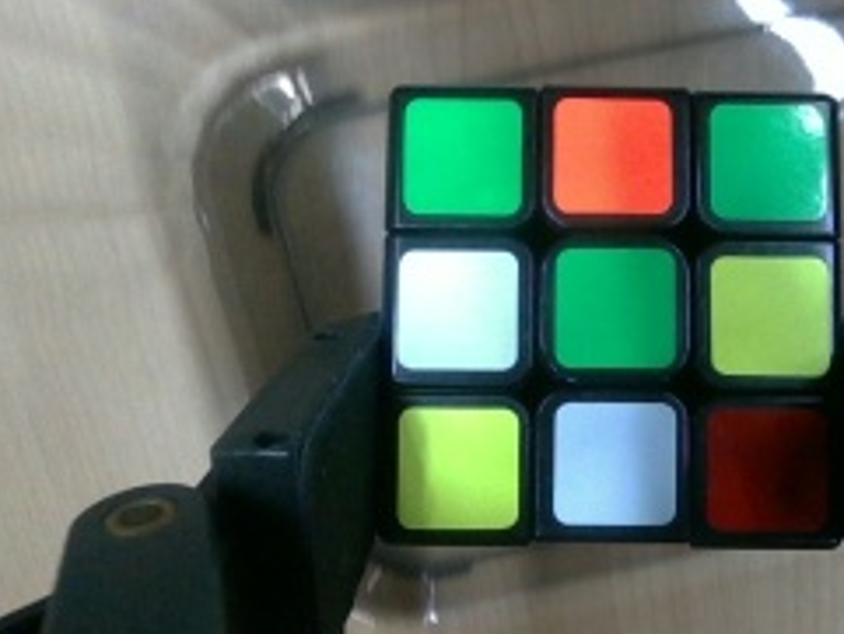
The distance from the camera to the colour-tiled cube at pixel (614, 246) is 87 millimetres.
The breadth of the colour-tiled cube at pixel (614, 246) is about 52 millimetres.
